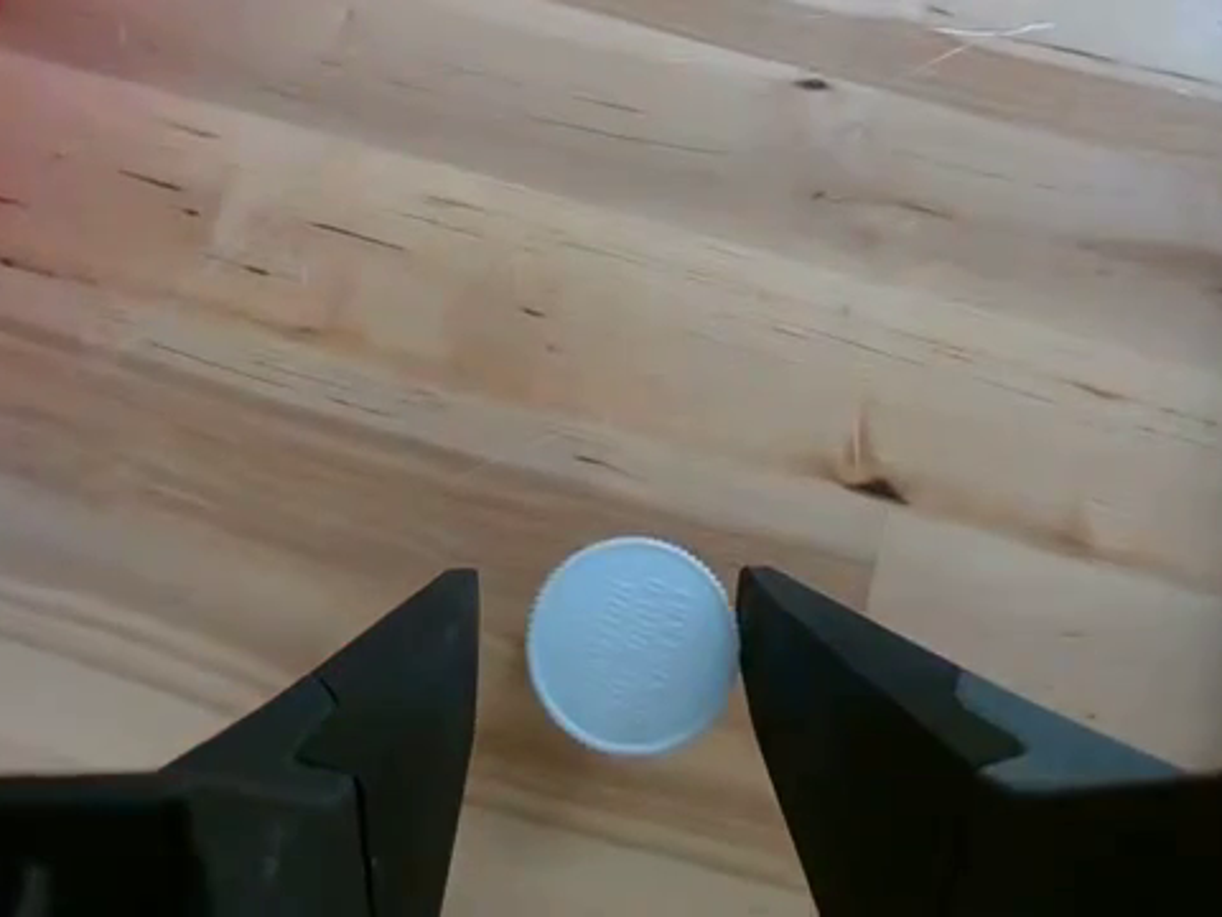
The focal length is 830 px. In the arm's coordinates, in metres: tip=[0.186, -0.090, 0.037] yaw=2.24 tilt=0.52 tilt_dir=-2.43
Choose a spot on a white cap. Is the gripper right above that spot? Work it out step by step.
White cap: pixel (635, 635)
Going straight down, the gripper lands at: (623, 600)
Offset right in the image ≈ 0.000 m
Offset up in the image ≈ -0.004 m
Image right, in the arm's axes = (cos(yaw), sin(yaw)) = (cos(2.24), sin(2.24)) = (-0.620, 0.784)
Image up, in the arm's axes = (-sin(yaw), cos(yaw)) = (-0.784, -0.620)
Move = offset right × image right + offset up × image up = 0.000 × (-0.620, 0.784) + (-0.004) × (-0.784, -0.620) = (0.003, 0.002) m
New position = tip + move = (0.186, -0.090) + (0.003, 0.002) = (0.189, -0.088) m
Length of the move = √(0.003² + 0.002²) = 0.004 m
Lined up (within 0.02 m)? 0.004 < 0.02, so yes
